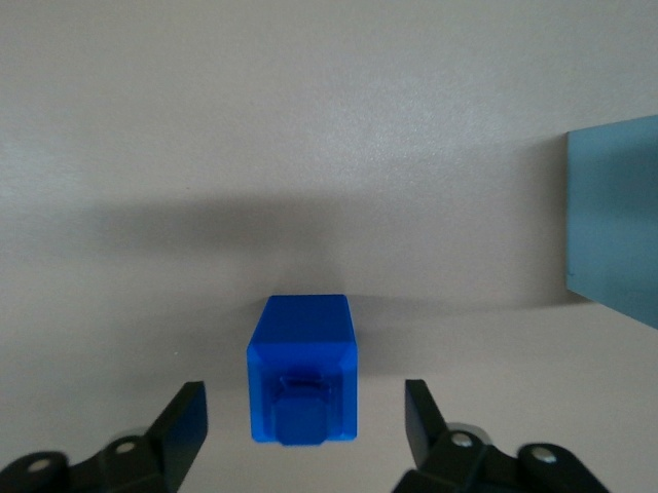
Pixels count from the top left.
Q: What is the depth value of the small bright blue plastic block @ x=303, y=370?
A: Approx. 162mm
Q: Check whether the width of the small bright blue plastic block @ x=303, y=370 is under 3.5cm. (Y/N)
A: N
